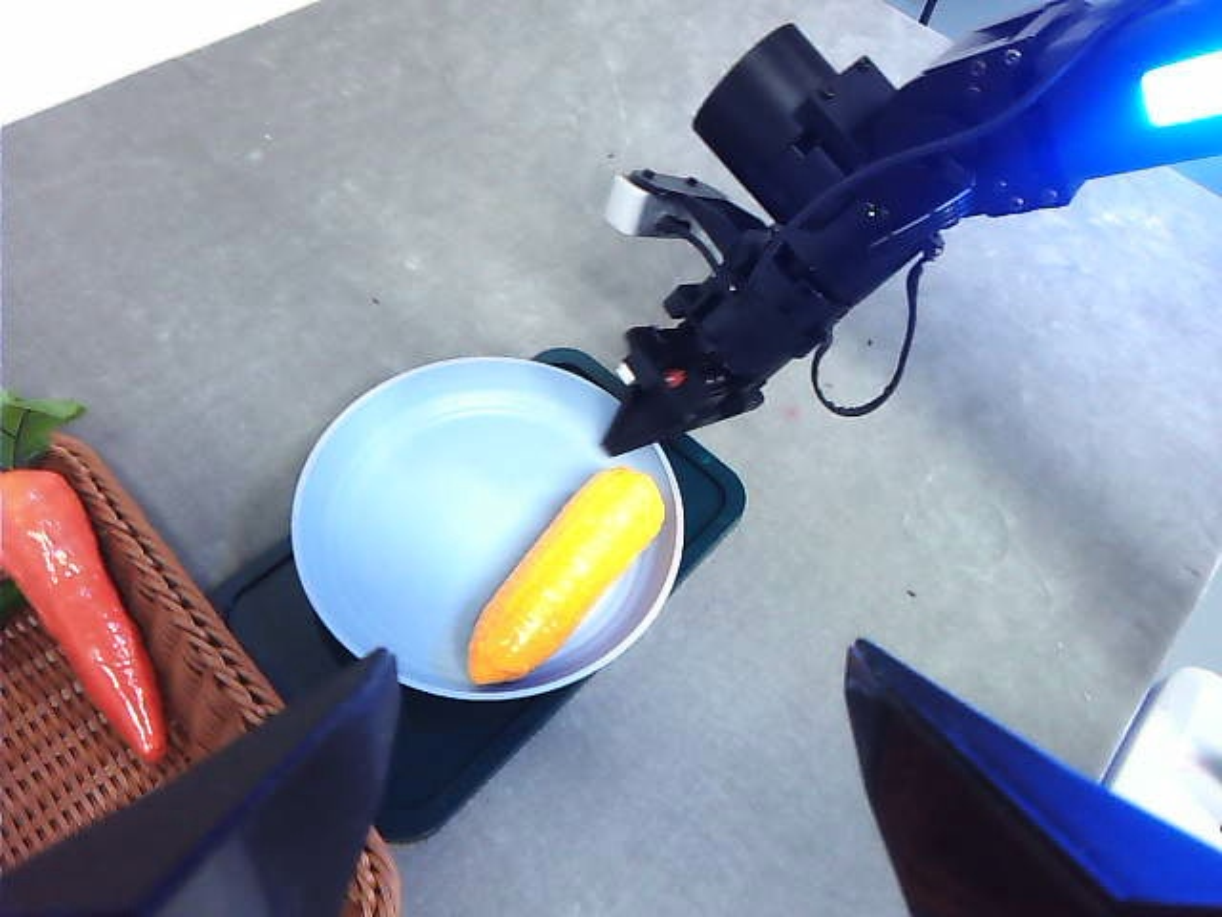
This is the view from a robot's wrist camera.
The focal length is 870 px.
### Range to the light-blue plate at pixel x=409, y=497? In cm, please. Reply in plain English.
The range from the camera to the light-blue plate at pixel x=409, y=497 is 49 cm.

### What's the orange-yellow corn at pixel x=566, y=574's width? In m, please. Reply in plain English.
The orange-yellow corn at pixel x=566, y=574 is roughly 0.05 m across.

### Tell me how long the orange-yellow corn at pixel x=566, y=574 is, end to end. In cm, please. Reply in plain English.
The actual length of the orange-yellow corn at pixel x=566, y=574 is close to 14 cm.

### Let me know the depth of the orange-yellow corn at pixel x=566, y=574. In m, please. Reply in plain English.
The orange-yellow corn at pixel x=566, y=574 has a depth from the camera of 0.44 m.

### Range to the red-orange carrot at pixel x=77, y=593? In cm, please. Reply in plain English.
The camera sees the red-orange carrot at pixel x=77, y=593 at a depth of 38 cm.

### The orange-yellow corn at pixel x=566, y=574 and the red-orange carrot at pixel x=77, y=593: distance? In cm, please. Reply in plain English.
The 3D distance between the orange-yellow corn at pixel x=566, y=574 and the red-orange carrot at pixel x=77, y=593 comes to 22 cm.

